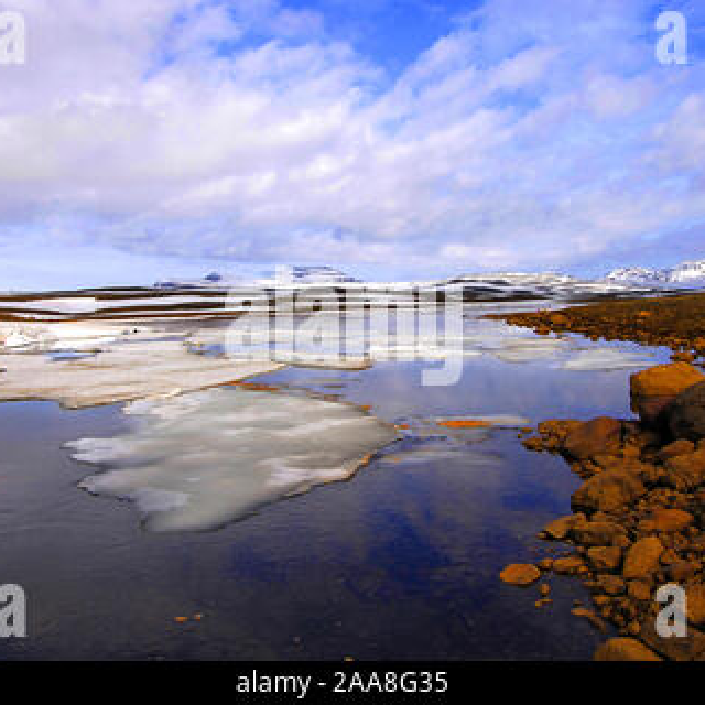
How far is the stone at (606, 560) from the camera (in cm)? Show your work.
Edges: (585, 554), (623, 554)
Actual size ≈ 29.0 cm
Size in the image = 623 - 585 = 38 px
Focal length ≈ 560 px
Distance from the camera = focal length * actual size / size in the image = 560 * 29.0 / 38 = 427.4 cm
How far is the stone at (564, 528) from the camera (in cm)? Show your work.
Edges: (546, 538), (583, 515)
Actual size ≈ 38.1 cm
Size in the image = sqrt((583 - 546)^2 + (538 - 515)^2) = 44 px
Distance from the camera = focal length * actual size / size in the image = 560 * 38.1 / 44 = 484.9 cm
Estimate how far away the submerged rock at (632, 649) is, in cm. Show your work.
Edges: (593, 658), (661, 658)
Actual size ≈ 40.5 cm
Size in the image = 661 - 593 = 68 px
Distance from the camera = focal length * actual size / size in the image = 560 * 40.5 / 68 = 333.5 cm
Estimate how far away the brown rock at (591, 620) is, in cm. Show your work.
Edges: (572, 608), (609, 632)
Actual size ≈ 29.2 cm
Size in the image = sqrt((609 - 572)^2 + (632 - 608)^2) = 44 px
Distance from the camera = focal length * actual size / size in the image = 560 * 29.2 / 44 = 371.6 cm
